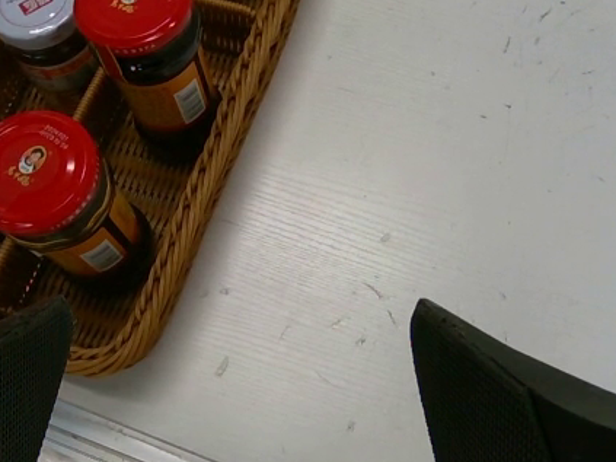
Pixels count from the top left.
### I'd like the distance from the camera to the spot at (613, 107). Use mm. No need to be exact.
449 millimetres

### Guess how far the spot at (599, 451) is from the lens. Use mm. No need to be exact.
67 millimetres

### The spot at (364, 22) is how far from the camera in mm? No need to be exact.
471 millimetres

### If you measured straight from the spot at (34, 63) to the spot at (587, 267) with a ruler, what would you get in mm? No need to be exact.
399 millimetres

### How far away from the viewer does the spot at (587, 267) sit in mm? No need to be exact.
407 millimetres

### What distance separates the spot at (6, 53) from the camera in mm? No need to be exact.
407 millimetres

